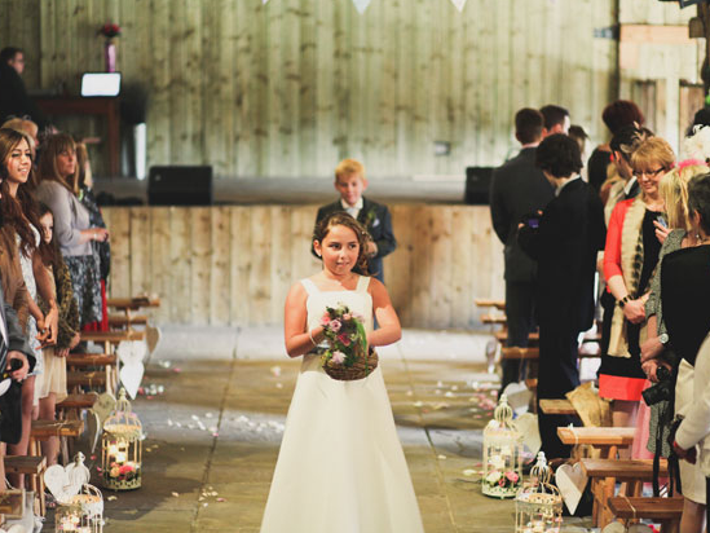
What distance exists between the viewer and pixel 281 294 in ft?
32.5

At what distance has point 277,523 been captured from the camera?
4.24 m

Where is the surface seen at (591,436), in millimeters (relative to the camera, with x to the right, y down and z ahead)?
(975, 701, 4876)

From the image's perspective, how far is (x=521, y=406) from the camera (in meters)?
6.00

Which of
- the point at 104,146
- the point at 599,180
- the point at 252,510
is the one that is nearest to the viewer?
the point at 252,510

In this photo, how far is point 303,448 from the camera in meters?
4.24

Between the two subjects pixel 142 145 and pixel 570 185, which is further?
pixel 142 145

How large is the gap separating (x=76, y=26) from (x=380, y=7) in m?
3.90

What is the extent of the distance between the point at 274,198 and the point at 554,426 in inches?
272

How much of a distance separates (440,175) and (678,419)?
12.0 metres

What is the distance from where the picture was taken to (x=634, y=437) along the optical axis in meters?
4.82

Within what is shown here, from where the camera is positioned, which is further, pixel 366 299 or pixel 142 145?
pixel 142 145

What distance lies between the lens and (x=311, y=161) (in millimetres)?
15597

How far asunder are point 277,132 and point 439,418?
355 inches

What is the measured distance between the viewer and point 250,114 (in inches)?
610

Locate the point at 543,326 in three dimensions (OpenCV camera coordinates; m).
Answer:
(0.87, 0.28, 5.45)

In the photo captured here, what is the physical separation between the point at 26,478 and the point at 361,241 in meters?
1.97

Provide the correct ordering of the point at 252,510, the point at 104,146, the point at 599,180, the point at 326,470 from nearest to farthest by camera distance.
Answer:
the point at 326,470
the point at 252,510
the point at 599,180
the point at 104,146

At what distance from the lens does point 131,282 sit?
32.1 feet

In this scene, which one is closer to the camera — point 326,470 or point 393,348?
point 326,470

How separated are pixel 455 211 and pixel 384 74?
5.92 meters

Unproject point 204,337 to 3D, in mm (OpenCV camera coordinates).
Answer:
(-1206, 566, 9518)

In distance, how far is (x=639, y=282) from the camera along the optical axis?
4.95 m
